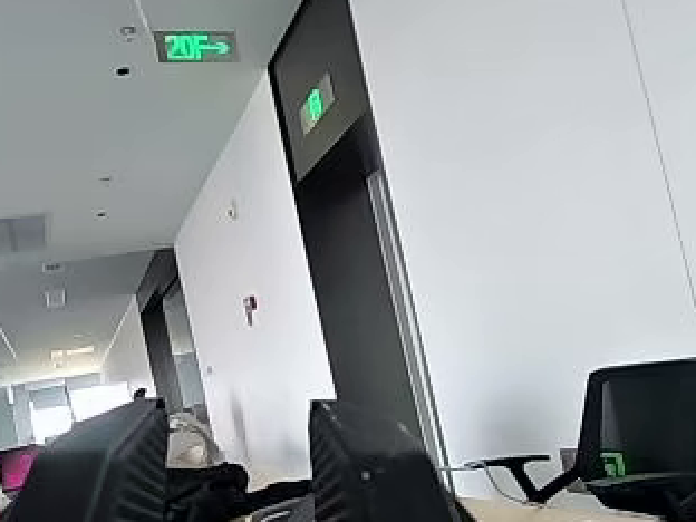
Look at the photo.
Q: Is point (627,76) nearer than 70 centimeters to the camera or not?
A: No
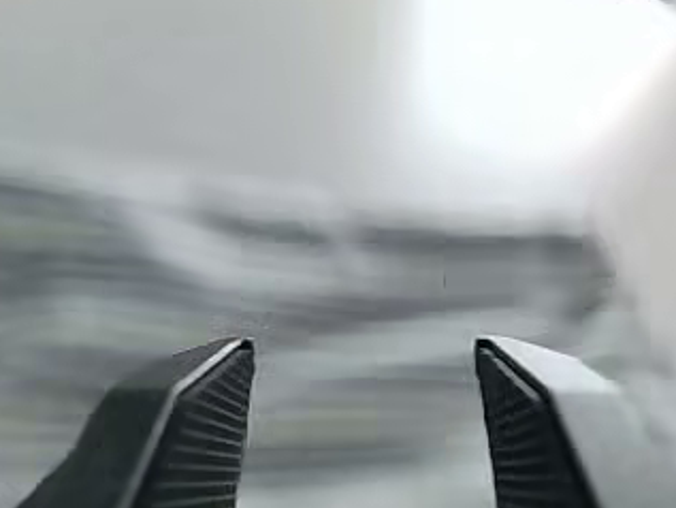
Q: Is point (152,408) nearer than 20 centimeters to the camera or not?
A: Yes
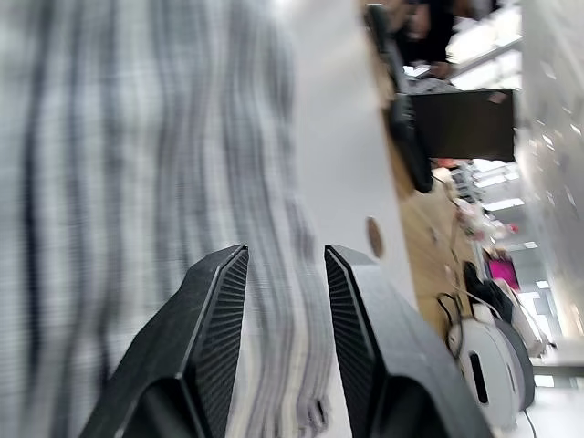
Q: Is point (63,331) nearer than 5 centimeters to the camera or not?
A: No
